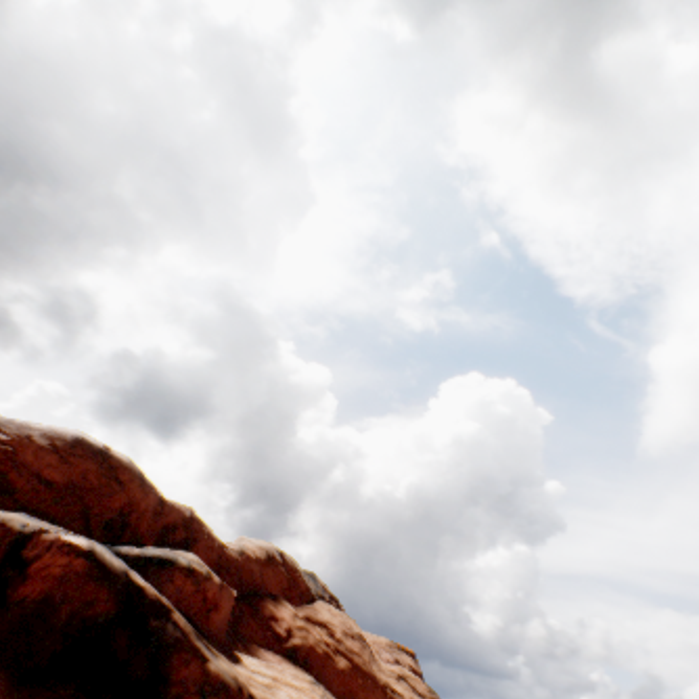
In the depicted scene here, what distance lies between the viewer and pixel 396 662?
4512 centimetres

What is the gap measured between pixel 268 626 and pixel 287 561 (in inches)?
214

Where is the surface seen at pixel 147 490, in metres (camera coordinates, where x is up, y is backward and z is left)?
(-6.00, -27.52, 8.19)

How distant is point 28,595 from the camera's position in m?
18.5

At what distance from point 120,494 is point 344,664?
14.5 meters

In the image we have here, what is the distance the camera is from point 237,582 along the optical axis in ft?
102

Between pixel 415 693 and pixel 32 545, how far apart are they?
84.7 ft

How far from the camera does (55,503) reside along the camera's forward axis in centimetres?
2464

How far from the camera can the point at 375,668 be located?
34564mm

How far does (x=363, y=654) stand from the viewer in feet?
112

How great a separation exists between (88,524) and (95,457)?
2651 millimetres

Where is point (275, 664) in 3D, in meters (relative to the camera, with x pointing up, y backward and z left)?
(-13.77, -27.84, 3.17)

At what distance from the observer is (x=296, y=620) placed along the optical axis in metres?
31.8

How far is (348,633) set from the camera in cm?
3476

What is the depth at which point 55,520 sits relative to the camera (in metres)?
24.6

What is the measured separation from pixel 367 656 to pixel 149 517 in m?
14.9

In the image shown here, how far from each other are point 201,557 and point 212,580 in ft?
13.2

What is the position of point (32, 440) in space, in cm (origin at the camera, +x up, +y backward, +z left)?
(-360, -2545, 1168)
